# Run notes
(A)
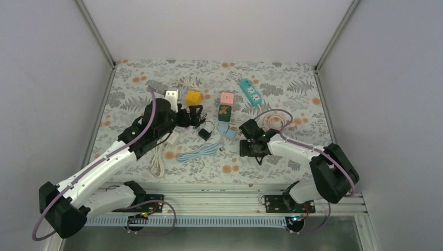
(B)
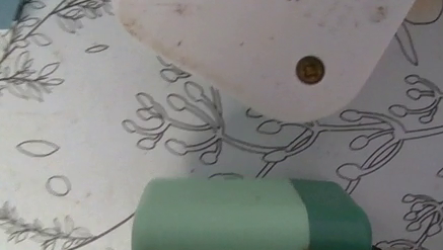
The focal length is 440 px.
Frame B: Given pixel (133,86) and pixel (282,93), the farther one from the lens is pixel (133,86).
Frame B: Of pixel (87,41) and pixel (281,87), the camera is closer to pixel (281,87).
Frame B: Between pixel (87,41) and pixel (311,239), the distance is 0.07 meters.
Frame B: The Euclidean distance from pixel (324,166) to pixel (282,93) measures 0.03 meters.
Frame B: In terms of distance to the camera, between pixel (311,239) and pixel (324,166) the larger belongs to pixel (324,166).
